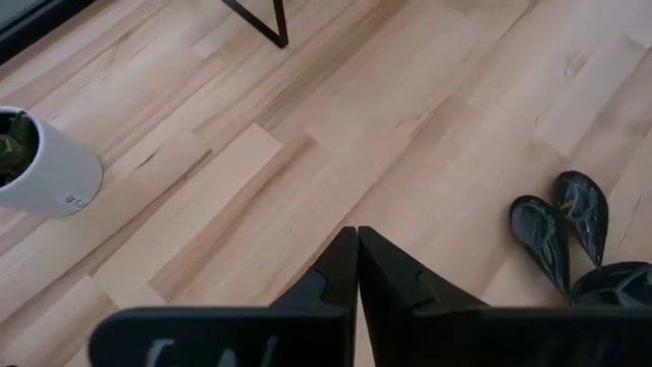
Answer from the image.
I want to know how far the surface at (185, 285) is from the surface at (549, 190). Tell me briefly. Roughly 358 millimeters in a straight line.
How far from the camera would you say the surface at (185, 285) is? Tell me briefly. About 290 millimeters.
Tell me by how much the surface at (370, 44) is farther from the camera than the surface at (144, 266). Tell me briefly. by 79 millimeters
Estimate the extra distance from the camera to the surface at (165, 20) compared with the surface at (19, 310). Tell me briefly. Roughly 96 millimeters farther from the camera.
does the camera sit more than 600 millimeters from the surface at (549, 190) no
How far apart are the surface at (165, 20) and the surface at (144, 266) in real space, point to point? Tell me briefly. About 277 millimeters apart.
Depth reading at the surface at (171, 273)? Tell me briefly. Estimated at 293 millimeters.
